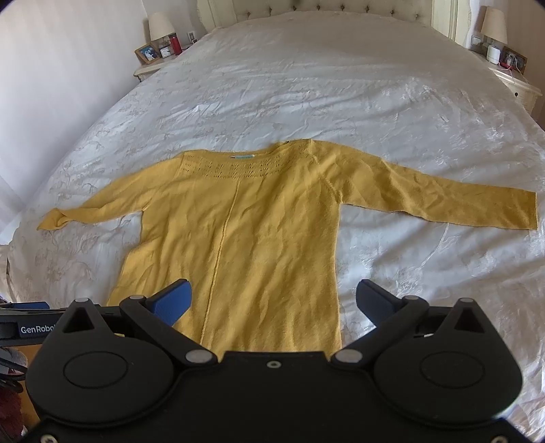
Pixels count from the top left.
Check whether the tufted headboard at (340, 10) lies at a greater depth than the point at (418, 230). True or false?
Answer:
True.
